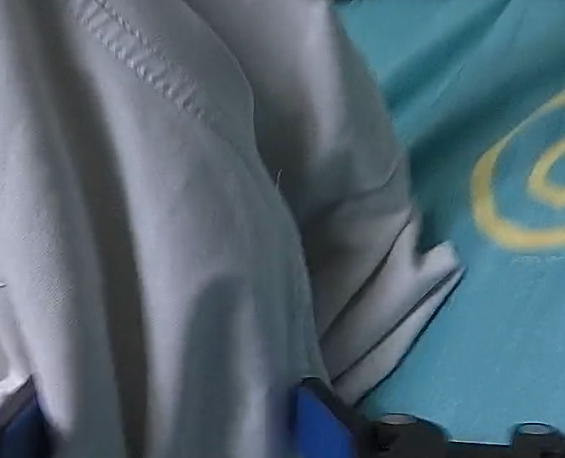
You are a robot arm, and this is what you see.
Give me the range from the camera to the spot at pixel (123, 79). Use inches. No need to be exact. 4 inches.
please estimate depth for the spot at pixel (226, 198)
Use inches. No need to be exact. 5 inches.
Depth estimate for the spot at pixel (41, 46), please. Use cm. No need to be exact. 11 centimetres.
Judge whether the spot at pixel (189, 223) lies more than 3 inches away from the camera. Yes.
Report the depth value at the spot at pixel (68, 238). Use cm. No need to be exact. 11 centimetres.
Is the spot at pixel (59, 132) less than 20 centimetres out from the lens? Yes.
